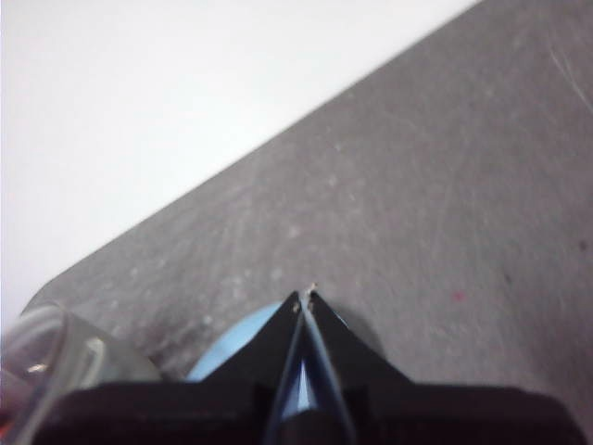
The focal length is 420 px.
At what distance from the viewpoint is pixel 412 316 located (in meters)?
0.326

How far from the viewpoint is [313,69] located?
73.8cm

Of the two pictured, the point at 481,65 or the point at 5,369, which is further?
the point at 481,65

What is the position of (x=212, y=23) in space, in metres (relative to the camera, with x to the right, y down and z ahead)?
(-0.150, -0.326, 0.691)

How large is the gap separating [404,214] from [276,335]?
0.336 metres

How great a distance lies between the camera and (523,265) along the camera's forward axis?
0.300 meters

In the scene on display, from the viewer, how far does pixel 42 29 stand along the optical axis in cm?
68.8

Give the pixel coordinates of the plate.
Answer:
[235, 349]

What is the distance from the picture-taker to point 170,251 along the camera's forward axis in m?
0.696

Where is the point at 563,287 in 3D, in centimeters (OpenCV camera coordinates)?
(16.8, 4.3, 27.2)

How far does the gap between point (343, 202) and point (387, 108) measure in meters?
0.185

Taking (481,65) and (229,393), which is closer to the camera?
(229,393)

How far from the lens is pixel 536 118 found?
398 millimetres

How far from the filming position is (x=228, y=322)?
0.462 meters

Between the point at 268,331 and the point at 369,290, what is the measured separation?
28.2 centimetres

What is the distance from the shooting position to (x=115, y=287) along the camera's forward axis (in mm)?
729

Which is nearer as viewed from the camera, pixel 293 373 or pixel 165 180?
pixel 293 373

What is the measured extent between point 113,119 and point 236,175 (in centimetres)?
25.5
